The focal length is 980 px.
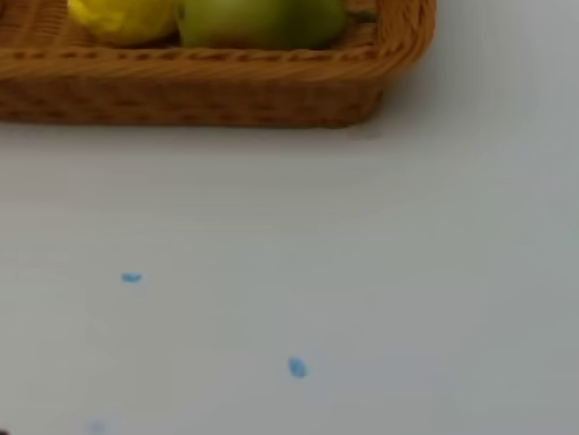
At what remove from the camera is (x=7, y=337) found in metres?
0.471

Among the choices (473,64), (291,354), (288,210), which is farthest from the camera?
(473,64)

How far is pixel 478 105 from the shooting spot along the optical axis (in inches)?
22.01

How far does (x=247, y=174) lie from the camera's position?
21.04 inches

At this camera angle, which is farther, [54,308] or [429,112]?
[429,112]

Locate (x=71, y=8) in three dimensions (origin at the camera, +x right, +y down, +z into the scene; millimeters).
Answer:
(-120, -116, 567)

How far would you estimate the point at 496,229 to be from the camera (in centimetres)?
49.0

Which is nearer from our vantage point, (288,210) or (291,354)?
(291,354)

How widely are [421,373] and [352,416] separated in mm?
37

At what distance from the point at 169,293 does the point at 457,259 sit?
0.461ft

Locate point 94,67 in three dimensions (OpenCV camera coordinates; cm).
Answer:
(-9.6, -7.4, 50.1)

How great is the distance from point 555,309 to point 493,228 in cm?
5.9

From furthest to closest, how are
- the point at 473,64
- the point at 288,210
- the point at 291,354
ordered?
the point at 473,64
the point at 288,210
the point at 291,354

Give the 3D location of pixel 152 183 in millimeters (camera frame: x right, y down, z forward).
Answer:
(-72, -18, 534)

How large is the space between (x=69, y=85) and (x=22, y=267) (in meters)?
0.098

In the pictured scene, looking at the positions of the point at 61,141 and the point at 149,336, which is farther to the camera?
the point at 61,141

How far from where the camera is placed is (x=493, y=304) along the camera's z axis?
1.495 ft

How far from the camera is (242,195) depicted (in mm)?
523

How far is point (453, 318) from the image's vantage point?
0.453 meters

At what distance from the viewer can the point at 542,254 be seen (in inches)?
18.72

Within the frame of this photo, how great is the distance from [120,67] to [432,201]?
171 mm

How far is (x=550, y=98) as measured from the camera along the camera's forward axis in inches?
21.93

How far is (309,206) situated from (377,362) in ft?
0.345
